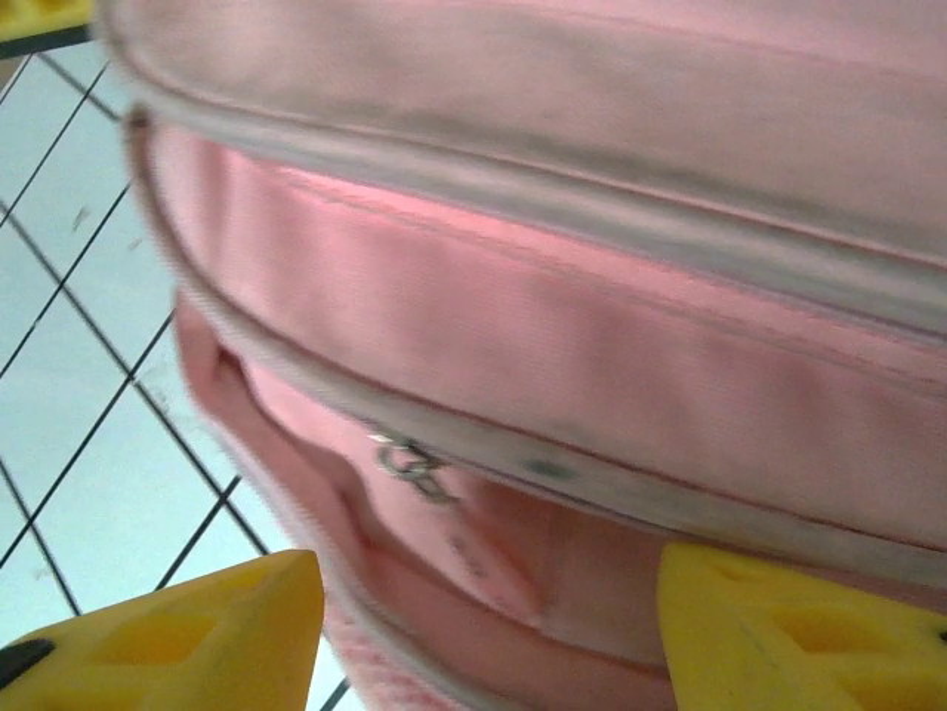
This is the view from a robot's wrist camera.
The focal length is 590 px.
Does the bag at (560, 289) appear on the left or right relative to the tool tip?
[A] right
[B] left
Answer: A
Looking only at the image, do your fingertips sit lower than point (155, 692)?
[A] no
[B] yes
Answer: A
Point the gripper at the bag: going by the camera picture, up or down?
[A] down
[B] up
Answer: B
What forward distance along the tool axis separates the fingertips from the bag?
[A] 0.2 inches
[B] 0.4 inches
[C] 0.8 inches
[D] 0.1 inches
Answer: C
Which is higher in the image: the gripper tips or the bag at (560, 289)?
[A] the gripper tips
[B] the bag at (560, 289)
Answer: B
